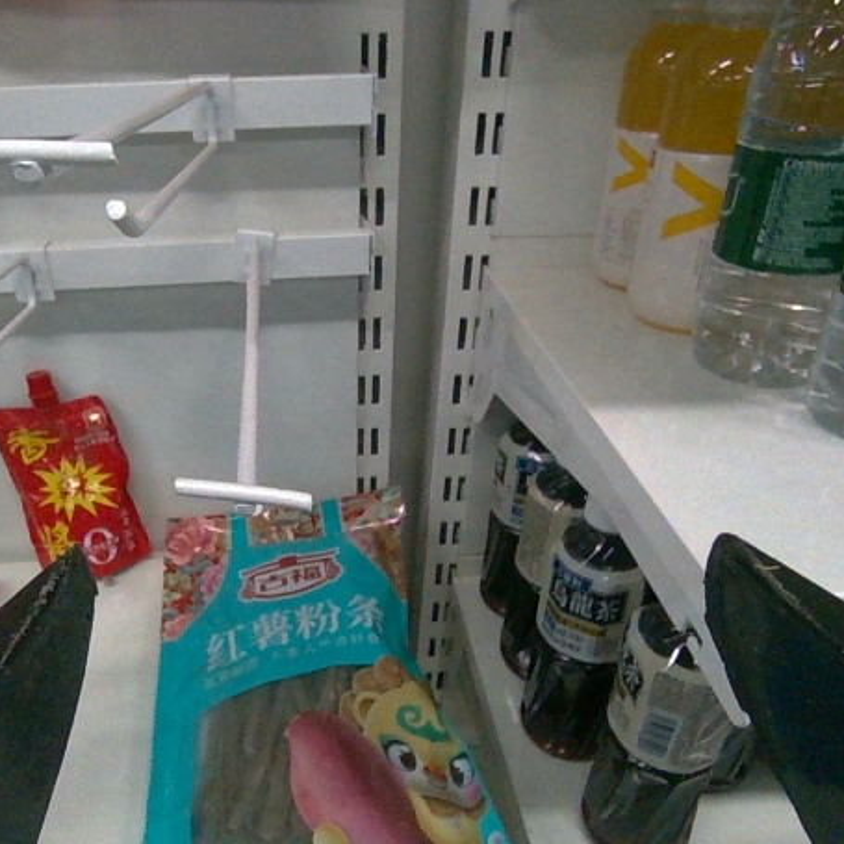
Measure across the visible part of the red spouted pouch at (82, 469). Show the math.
Real size ~ 8.6 cm
Endpoints: (18, 494), (124, 454)
Size in pixels = sqrt((124 - 18)**2 + (494 - 454)**2) = 113 px
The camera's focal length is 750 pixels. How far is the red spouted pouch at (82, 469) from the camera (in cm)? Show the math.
Distance from the camera = focal length * real size / size in pixels = 750 * 8.6 / 113 = 57.1 cm
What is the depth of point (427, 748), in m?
0.42
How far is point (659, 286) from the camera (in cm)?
42.9
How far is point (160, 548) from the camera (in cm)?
61.8
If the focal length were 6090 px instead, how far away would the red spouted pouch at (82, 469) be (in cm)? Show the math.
Distance from the camera = focal length * real size / size in pixels = 6090 * 8.6 / 113 = 463.5 cm
